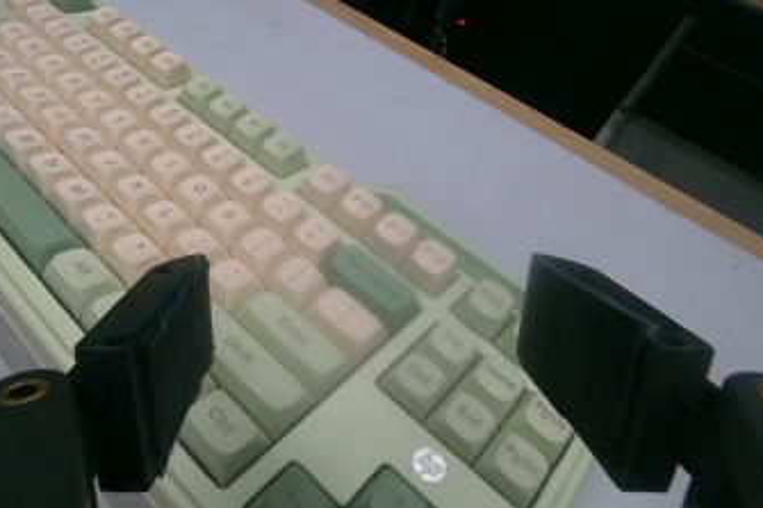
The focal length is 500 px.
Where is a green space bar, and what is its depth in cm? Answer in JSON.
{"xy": [28, 222], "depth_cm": 16.9}
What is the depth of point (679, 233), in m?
0.335
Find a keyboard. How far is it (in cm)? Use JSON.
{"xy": [87, 165], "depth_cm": 19.7}
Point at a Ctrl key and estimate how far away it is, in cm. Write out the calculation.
Position in the image: (222, 438)
Opposite edges: (196, 457), (245, 413)
Size in the image = sqrt((245 - 196)**2 + (457 - 413)**2) = 66 px
Physical size ~ 1.7 cm
Depth = focal length * physical size / size in the image = 500 * 1.7 / 66 = 12.9 cm
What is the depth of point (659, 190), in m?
0.417
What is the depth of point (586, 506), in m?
0.178
